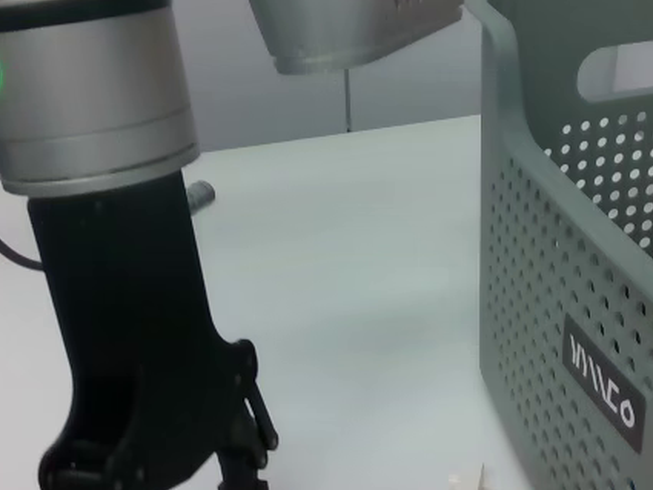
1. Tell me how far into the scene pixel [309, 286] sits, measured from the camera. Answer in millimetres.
555 mm.
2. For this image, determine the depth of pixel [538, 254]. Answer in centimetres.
34.4 cm.
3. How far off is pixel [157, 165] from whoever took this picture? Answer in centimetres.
27.1 cm.
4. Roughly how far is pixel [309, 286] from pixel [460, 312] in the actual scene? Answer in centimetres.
9.3 cm.
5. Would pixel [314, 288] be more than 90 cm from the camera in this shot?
No.
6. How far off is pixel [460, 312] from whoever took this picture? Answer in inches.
20.5 in.
